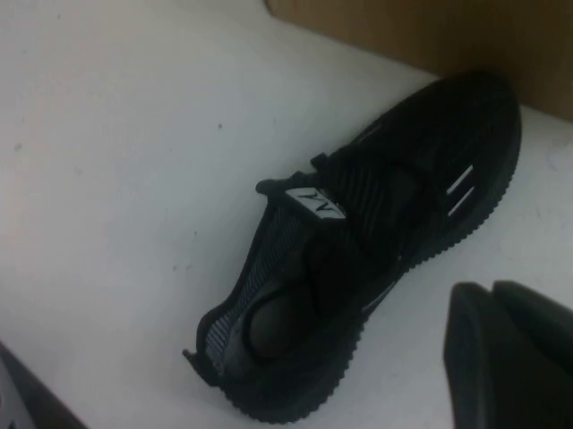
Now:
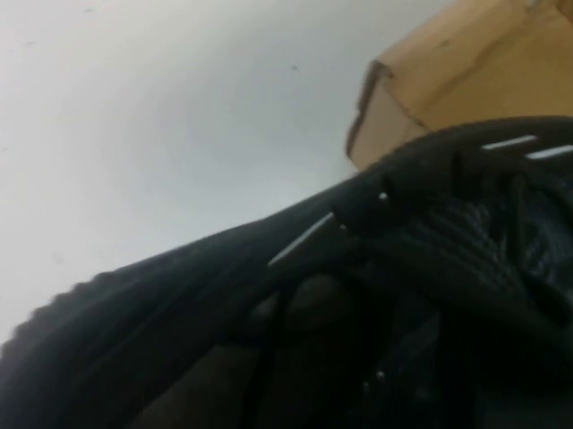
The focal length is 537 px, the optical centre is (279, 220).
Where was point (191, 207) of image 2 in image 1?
[166, 99]
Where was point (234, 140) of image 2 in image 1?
[187, 43]
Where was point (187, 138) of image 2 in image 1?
[152, 55]
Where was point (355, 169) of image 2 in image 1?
[286, 20]
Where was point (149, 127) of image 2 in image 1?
[122, 60]
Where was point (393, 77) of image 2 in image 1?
out of view
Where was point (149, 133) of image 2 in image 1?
[123, 64]
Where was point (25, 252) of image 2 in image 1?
[51, 176]
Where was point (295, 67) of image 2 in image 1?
out of view
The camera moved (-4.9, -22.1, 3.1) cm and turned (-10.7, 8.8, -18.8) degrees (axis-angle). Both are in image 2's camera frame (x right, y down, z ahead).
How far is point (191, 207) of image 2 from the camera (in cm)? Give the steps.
Same point in image 1: (166, 99)
Lens distortion: small
Without the rotation = (166, 99) rotated by (10.7, -8.8, 18.8) degrees = (135, -67)
Parallax in y = -67 − 207 = -274 px
Pixels from centre = -67 − 220 = -287 px
Depth = (focal length × move down − pixels from centre × move ahead) / parallax = (537 × (-22.1) − (-287) × 3.1) / (-274) = (-11867.7 − (-889.7)) / (-274) = -10978 / (-274) = 40.1 cm
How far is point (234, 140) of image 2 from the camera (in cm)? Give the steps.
Same point in image 1: (187, 43)
Lens distortion: small
Without the rotation = (187, 43) rotated by (10.7, -8.8, 18.8) degrees = (177, -121)
Parallax in y = -121 − 140 = -261 px
Pixels from centre = -121 − 220 = -341 px
Depth = (focal length × move down − pixels from centre × move ahead) / parallax = (537 × (-22.1) − (-341) × 3.1) / (-261) = (-11867.7 − (-1057.1)) / (-261) = -10810.6 / (-261) = 41.4 cm
